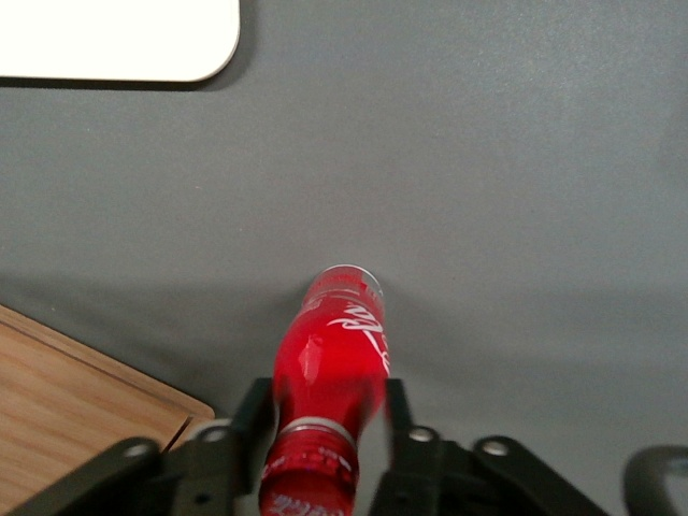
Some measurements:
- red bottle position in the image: (333, 355)
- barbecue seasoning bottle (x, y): Not in frame.
